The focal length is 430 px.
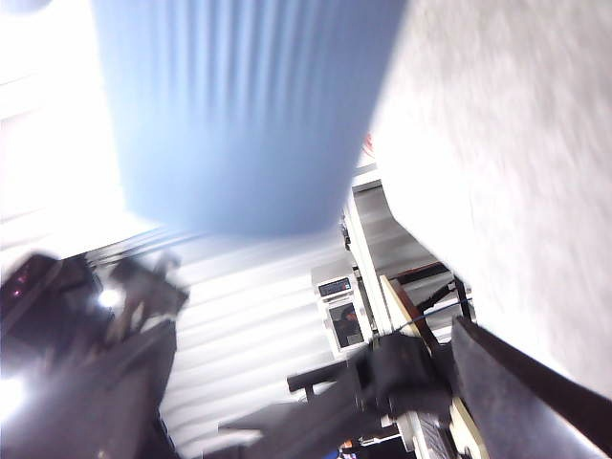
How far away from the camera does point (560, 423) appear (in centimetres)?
7.8

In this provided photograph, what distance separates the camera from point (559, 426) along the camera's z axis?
7.8 centimetres

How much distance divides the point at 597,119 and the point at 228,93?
0.547 ft

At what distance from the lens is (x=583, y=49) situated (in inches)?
7.25

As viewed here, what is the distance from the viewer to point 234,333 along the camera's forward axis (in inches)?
87.00

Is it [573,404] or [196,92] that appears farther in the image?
[196,92]

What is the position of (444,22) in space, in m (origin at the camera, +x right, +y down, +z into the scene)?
(0.096, -0.152, 0.321)

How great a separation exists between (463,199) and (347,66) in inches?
12.36

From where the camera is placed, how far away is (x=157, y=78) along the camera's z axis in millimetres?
109

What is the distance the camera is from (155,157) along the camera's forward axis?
0.12m

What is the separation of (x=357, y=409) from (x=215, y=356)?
1.97 metres

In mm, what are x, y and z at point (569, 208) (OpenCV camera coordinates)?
(138, -10, 235)

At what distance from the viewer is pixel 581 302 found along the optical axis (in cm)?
25.0

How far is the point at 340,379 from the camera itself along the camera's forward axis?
18.41 inches

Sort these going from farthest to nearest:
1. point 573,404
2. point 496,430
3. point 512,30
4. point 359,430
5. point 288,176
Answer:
point 359,430 > point 512,30 > point 288,176 > point 496,430 > point 573,404

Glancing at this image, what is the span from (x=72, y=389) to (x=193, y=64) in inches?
3.04

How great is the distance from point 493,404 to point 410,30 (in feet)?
1.24

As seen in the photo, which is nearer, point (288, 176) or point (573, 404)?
point (573, 404)

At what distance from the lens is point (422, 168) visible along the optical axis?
1.698 feet

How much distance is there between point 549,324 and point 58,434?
12.20 inches

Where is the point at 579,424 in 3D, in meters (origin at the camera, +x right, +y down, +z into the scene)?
(0.045, 0.033, 0.074)

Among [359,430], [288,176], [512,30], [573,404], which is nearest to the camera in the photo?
[573,404]

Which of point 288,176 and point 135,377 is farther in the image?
point 288,176
